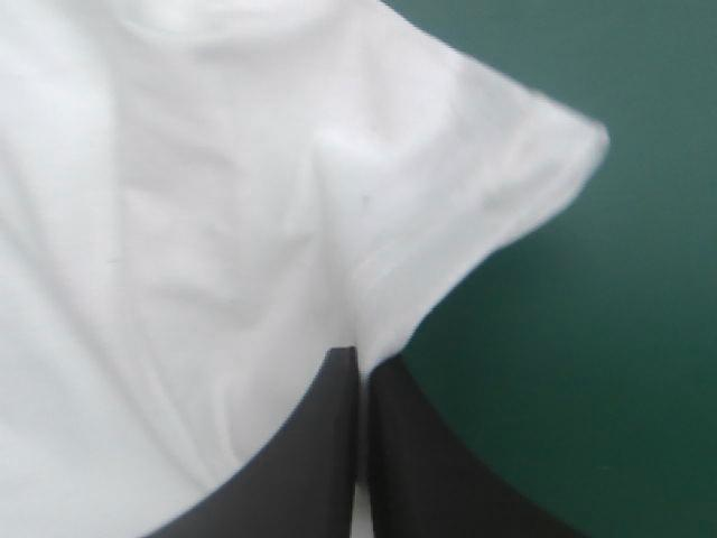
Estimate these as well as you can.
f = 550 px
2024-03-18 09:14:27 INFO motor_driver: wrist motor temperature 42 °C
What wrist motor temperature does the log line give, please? The log line gives a wrist motor temperature of 42 °C.
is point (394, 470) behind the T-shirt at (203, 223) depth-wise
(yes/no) no
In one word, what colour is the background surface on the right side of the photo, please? Green
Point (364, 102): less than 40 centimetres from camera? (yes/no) yes
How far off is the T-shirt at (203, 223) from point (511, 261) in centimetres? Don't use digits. ten centimetres
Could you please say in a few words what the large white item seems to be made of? Soft, thin fabric
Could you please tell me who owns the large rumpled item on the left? I can't tell who owns it from the photo.
